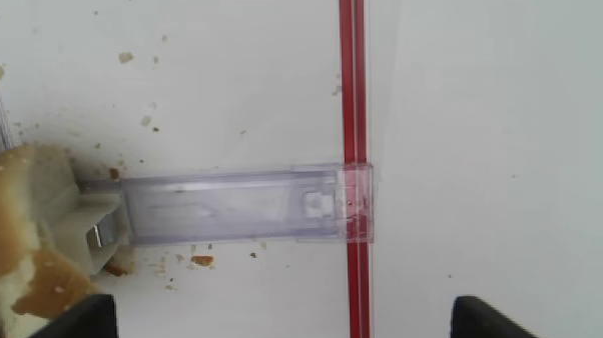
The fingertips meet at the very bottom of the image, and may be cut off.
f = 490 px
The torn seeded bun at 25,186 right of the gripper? no
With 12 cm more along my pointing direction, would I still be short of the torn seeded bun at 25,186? no
